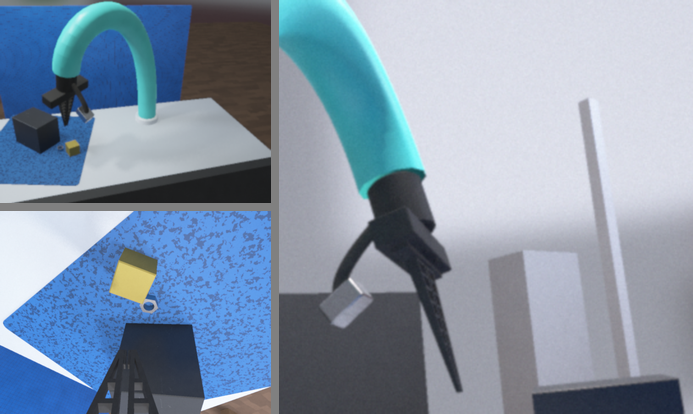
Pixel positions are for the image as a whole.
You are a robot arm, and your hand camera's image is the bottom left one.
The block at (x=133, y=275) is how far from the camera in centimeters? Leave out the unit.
16.3
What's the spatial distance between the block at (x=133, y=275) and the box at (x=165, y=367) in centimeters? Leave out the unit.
9.7
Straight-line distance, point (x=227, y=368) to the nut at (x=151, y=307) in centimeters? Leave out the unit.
16.4
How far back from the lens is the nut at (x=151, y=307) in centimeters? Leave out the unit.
22.0
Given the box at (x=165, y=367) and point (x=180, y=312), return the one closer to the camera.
box at (x=165, y=367)
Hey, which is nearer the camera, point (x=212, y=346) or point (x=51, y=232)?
point (x=51, y=232)
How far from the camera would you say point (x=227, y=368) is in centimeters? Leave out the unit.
27.9
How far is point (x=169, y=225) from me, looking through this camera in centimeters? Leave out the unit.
16.6
